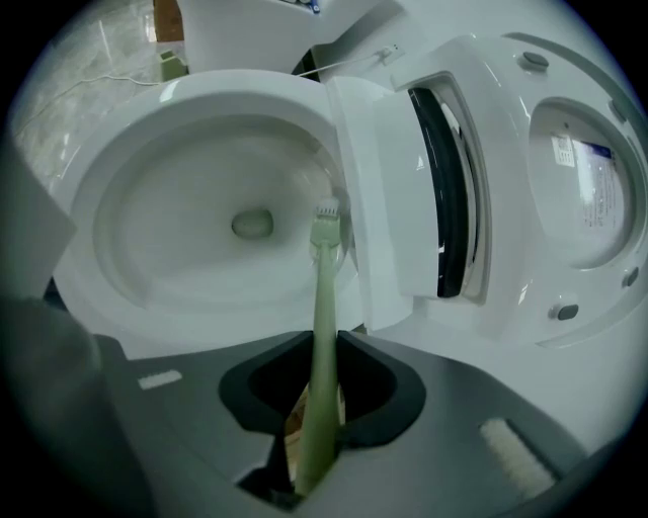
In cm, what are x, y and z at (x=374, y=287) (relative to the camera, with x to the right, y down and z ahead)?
(6.6, 4.4, 20.7)

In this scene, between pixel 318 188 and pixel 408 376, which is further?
pixel 318 188

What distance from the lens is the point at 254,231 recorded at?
0.35 meters

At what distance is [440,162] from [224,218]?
388mm

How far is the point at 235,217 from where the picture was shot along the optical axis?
1.027 feet

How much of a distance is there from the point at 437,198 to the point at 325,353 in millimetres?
193

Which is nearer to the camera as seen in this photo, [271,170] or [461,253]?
[461,253]

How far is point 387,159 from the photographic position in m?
0.17

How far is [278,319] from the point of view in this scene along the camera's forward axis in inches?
7.16

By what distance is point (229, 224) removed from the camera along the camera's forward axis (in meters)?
0.30

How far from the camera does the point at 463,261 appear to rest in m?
0.16

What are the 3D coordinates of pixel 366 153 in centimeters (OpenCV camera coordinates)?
(5.0, -13.2, 17.1)

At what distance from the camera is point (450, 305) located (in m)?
0.17

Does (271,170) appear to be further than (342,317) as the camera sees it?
Yes

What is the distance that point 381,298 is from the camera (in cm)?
21.1

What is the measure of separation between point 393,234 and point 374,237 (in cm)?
2.7

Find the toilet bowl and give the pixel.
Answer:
(131,142)

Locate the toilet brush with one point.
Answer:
[321,294]

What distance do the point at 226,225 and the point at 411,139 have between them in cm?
36.6
